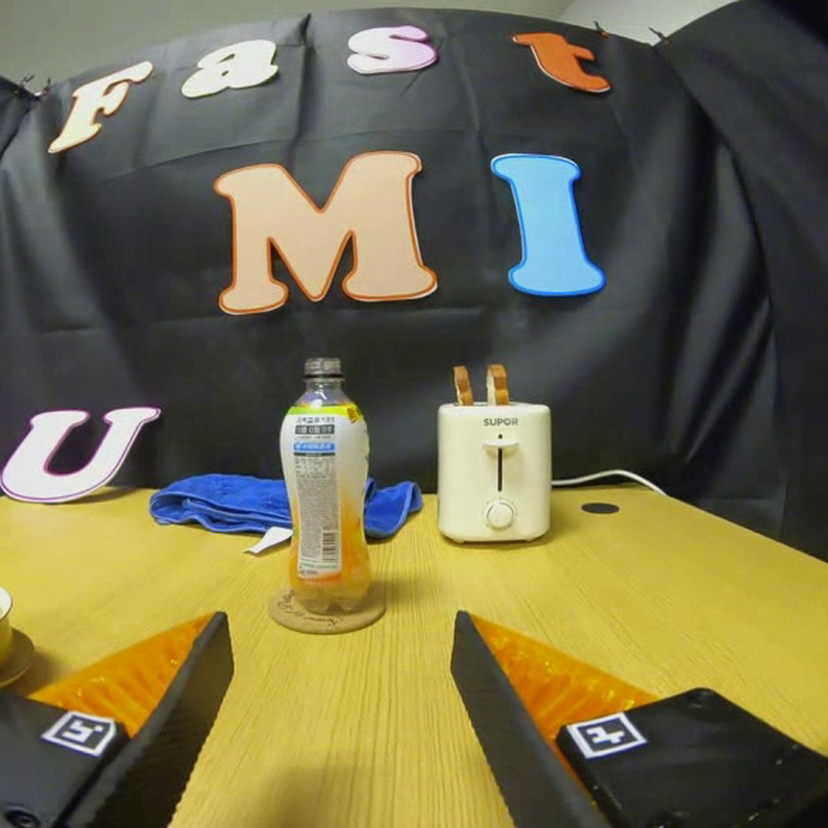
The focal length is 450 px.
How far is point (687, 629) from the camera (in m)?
0.229
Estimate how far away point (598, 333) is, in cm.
63.6
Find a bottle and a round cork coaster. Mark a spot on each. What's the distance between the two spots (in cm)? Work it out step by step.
Bottle: at (323, 425), depth ≈ 30.2 cm
Round cork coaster: at (291, 615), depth ≈ 32.8 cm
Gap across the image ≈ 17.3 cm
Depth gap = 32.8 - 30.2 = 2.6 cm
Total distance = √(gap across the image² + depth gap²) = √(17.3² + 2.6²) = 17.5 cm
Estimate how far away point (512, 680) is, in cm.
9.8
